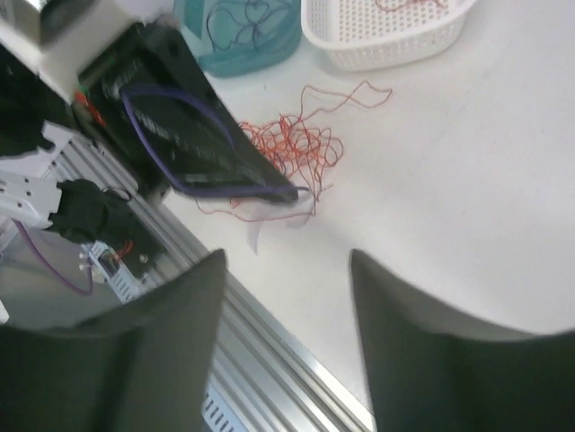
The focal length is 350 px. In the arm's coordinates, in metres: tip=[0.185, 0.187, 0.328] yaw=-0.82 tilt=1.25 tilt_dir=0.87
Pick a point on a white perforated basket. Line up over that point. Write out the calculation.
White perforated basket: pixel (410, 33)
Going straight down, the gripper lands at: (377, 309)
Offset right in the image ≈ 0.079 m
Offset up in the image ≈ 0.325 m
Image right, in the arm's axes = (cos(yaw), sin(yaw)) = (cos(-0.82), sin(-0.82)) = (0.682, -0.731)
Image up, in the arm's axes = (-sin(yaw), cos(yaw)) = (0.731, 0.682)
Move = offset right × image right + offset up × image up = 0.079 × (0.682, -0.731) + 0.325 × (0.731, 0.682) = (0.291, 0.164) m
Goal = tip + move = (0.185, 0.187) + (0.291, 0.164) = (0.476, 0.351) m
Distance to move = √(0.291² + 0.164²) = 0.334 m
Already lined up (within 0.02 m)? 0.334 ≥ 0.02, so no
